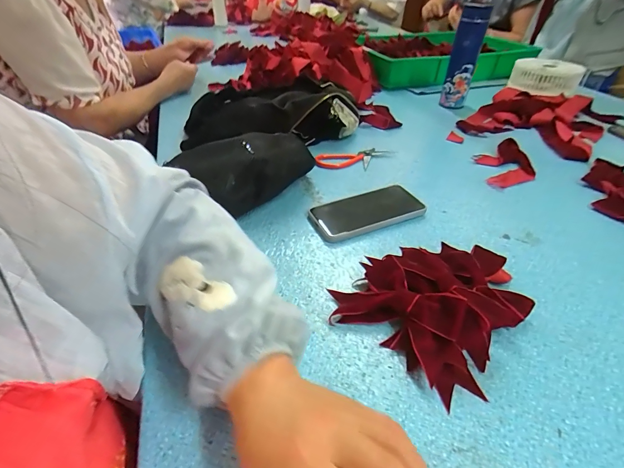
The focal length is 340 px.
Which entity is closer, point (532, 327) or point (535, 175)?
point (532, 327)

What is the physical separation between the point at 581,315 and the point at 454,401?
188mm

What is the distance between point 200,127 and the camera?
0.63 m

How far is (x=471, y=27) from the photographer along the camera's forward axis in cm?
73.8

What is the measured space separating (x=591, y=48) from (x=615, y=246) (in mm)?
891

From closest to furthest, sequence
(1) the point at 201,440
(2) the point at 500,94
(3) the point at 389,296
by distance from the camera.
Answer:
(1) the point at 201,440
(3) the point at 389,296
(2) the point at 500,94

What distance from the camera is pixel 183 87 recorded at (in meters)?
0.88

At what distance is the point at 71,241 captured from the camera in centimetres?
23.2

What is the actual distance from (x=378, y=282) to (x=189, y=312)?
201mm

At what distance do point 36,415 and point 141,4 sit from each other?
235.0 cm

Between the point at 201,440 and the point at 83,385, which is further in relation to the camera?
the point at 201,440

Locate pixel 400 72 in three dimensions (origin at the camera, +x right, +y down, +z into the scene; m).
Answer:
(0.241, -0.440, 0.920)

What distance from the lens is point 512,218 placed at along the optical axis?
19.62 inches

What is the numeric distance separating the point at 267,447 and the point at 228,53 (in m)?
1.20

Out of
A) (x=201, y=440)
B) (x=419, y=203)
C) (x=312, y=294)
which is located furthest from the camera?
(x=419, y=203)

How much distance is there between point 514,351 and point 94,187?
39.6 cm

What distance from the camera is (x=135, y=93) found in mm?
827

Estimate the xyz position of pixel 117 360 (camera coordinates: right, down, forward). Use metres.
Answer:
(-0.168, 0.109, 0.292)

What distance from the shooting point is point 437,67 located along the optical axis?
3.048 ft

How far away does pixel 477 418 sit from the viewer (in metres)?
0.28

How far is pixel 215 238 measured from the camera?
0.954ft

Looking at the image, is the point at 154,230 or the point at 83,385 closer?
the point at 83,385

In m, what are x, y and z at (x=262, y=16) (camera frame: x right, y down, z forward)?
(-0.255, -1.110, 1.725)
